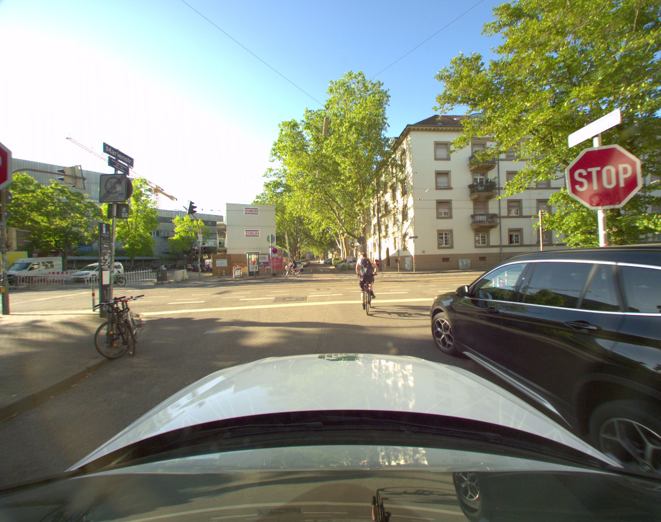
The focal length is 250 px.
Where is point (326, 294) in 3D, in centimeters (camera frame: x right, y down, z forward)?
(-39, 154, 1100)

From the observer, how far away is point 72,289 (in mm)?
19252

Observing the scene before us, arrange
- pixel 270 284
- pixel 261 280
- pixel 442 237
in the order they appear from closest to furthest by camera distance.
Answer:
pixel 270 284
pixel 261 280
pixel 442 237

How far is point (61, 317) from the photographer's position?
25.0 ft

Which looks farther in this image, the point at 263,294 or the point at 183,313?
the point at 263,294

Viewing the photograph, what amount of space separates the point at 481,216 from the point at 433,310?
27.4m

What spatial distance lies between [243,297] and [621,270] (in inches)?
453

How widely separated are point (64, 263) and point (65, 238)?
10.4 ft

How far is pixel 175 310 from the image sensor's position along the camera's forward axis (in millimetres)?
8851

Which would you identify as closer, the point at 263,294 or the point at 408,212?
the point at 263,294

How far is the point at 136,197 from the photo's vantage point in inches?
206

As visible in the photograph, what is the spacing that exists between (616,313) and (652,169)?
500 inches

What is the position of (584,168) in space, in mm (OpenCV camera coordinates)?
(3698, -1331, 3662)

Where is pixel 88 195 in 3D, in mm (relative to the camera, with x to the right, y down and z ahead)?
(-4969, -1276, 4976)

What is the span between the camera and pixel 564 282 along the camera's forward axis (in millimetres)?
2055

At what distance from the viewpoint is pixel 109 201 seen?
507 centimetres

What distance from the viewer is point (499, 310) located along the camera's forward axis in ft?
8.71

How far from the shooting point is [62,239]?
27.2m

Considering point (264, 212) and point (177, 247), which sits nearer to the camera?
point (264, 212)

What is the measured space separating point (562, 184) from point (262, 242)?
103 ft

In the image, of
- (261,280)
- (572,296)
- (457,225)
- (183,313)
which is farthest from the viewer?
(457,225)

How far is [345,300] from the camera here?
9440mm

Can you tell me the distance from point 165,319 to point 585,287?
923 centimetres
